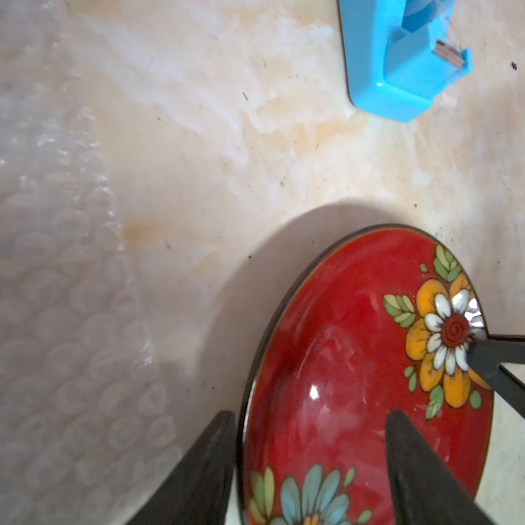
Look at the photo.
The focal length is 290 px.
<question>Would the blue tape dispenser survive a crop that discards the right half of the image?</question>
<answer>no</answer>
<question>Would shoving the blue tape dispenser rightward bring it closer to the middle of the picture?</question>
<answer>no</answer>
